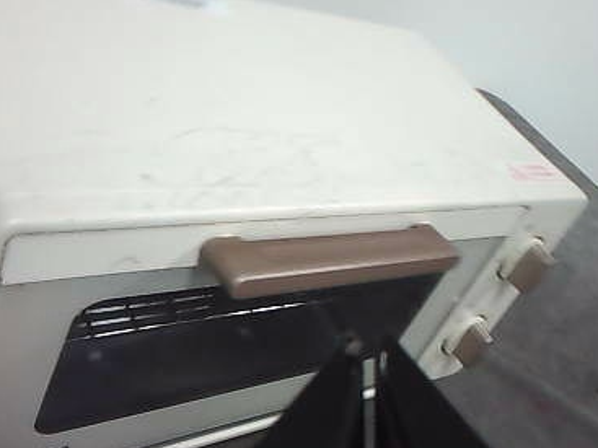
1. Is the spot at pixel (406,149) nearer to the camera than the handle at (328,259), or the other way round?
The handle at (328,259)
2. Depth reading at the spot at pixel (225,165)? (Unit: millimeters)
Approx. 324 millimeters
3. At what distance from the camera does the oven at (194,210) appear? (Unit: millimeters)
Approx. 294 millimeters
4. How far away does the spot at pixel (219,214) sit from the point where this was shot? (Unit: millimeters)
Approx. 299 millimeters
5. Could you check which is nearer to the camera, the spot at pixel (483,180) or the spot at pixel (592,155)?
The spot at pixel (483,180)
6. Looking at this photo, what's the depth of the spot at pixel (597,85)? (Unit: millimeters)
Approx. 1408 millimeters
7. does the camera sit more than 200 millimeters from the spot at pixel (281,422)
No
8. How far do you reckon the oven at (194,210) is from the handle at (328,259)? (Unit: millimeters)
Approx. 64 millimeters
